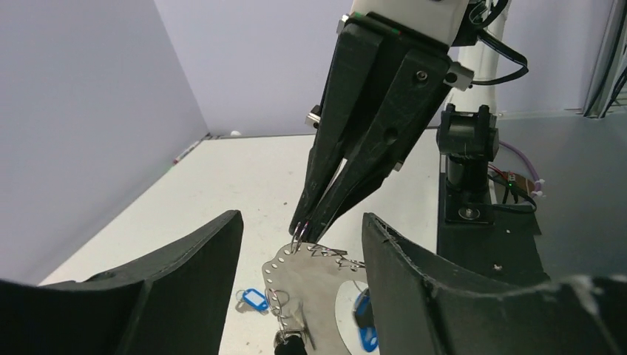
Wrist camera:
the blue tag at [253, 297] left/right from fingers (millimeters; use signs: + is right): -80
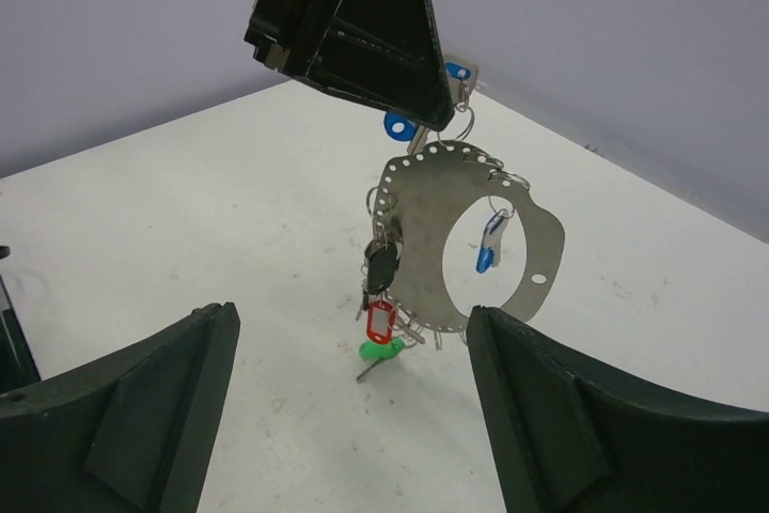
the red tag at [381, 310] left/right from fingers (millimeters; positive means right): 16
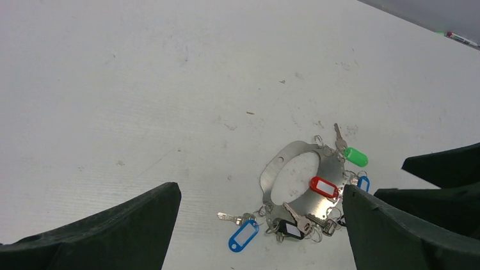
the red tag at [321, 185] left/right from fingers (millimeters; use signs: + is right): 84
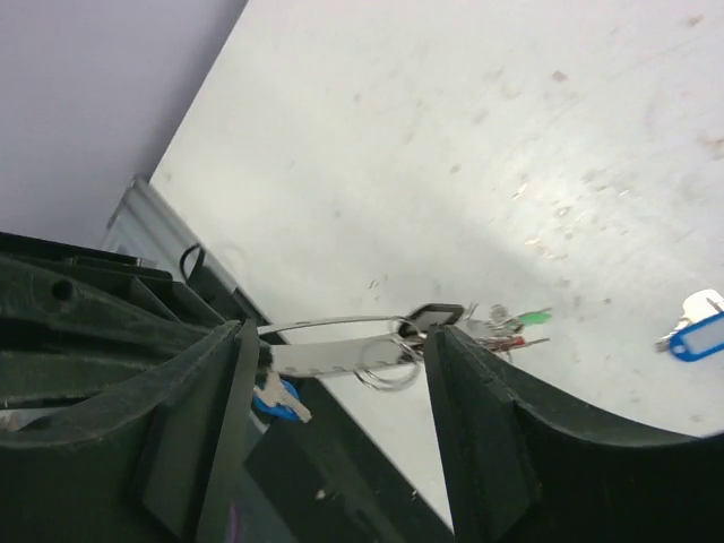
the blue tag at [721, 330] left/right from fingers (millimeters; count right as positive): 251
